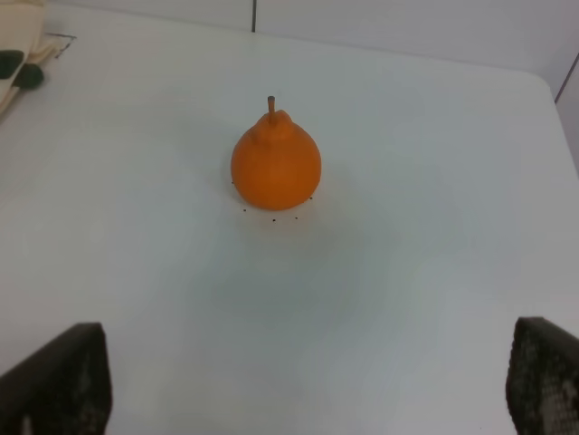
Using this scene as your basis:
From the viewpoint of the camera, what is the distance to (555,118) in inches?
24.37

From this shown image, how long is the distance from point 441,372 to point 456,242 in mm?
128

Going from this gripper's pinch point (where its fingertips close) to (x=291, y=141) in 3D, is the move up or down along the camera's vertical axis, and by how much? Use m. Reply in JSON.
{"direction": "up", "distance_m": 0.095}

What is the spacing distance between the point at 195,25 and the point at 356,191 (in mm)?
330

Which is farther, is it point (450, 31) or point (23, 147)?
point (450, 31)

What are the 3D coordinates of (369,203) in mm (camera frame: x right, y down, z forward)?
(73, -14, 514)

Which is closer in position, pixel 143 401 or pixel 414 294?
pixel 143 401

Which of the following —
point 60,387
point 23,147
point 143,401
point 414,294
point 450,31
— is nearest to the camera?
point 60,387

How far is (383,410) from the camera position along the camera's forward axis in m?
0.38

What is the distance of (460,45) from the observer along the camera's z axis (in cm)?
67.2

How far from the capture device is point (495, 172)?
55.3 centimetres

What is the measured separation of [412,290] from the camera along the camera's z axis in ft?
1.48

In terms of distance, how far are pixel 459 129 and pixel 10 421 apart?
57.2 centimetres

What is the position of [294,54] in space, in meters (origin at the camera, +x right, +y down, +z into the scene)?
(0.004, -0.197, 0.668)

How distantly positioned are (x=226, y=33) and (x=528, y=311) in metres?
0.47

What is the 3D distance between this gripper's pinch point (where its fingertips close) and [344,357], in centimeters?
30.0

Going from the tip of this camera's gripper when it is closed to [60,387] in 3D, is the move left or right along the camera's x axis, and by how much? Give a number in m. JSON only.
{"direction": "left", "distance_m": 0.044}

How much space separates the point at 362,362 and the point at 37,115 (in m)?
0.40

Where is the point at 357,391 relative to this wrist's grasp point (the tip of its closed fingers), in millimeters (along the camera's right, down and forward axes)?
(44, 92, 272)

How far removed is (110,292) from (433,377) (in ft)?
0.83

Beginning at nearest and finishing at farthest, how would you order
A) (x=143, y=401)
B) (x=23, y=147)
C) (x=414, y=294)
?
(x=143, y=401), (x=414, y=294), (x=23, y=147)

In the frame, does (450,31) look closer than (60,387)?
No

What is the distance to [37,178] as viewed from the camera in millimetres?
505

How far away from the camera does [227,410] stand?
14.83 inches

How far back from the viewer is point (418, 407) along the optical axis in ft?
1.27

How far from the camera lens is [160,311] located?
0.42 metres

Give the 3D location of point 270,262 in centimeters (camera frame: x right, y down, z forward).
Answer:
(-1.8, 3.7, 46.2)
